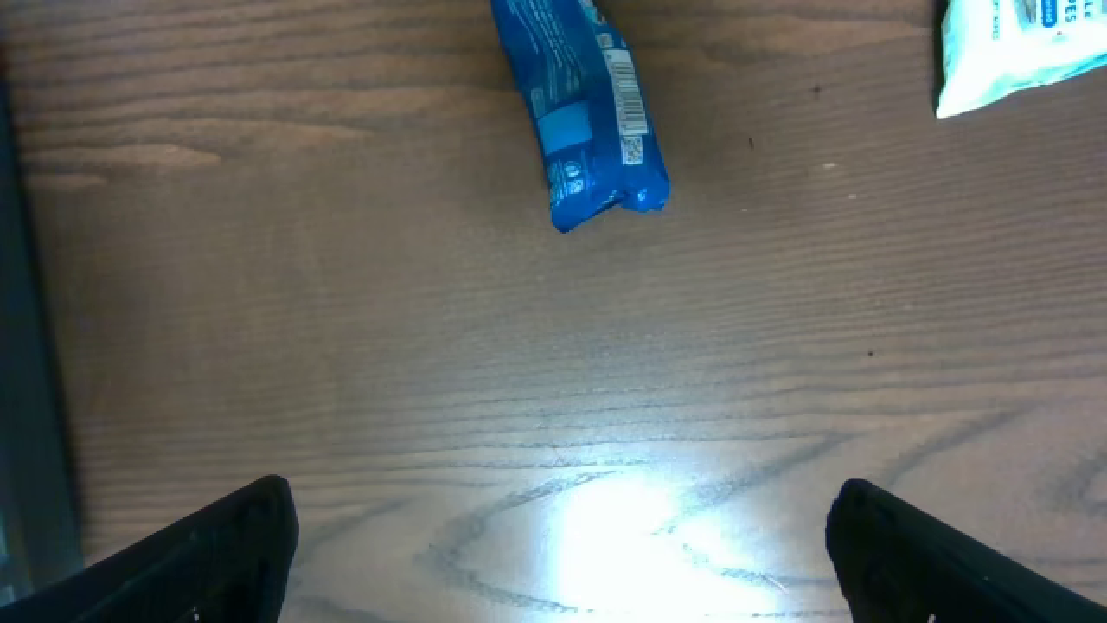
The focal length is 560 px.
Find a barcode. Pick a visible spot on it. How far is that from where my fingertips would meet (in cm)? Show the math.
Where the fingertips would meet: at (552, 512), depth ≈ 9.5 cm
Barcode: at (620, 66), depth ≈ 23.2 cm
Forward = object depth − fingertip depth = 23.2 − 9.5 = 13.7 cm
Right of the fingertips ≈ 2.7 cm
Down from the fingertips ≈ -13.6 cm
Total distance = √(forward² + right² + down²) = √(13.7² + 2.7² + (-13.6)²) = 19.5 cm
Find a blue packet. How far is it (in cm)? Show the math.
Location: (566, 51)
Edges: (532, 117), (638, 87)
Apparent size = √((638 − 532)² + (117 − 87)²) = 110 px
Actual size ≈ 4.6 cm
Depth = focal length × actual size / apparent size = 560 × 4.6 / 110 = 23.4 cm
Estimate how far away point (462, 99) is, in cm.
26.8
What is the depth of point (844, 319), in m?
0.266
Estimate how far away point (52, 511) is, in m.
0.281
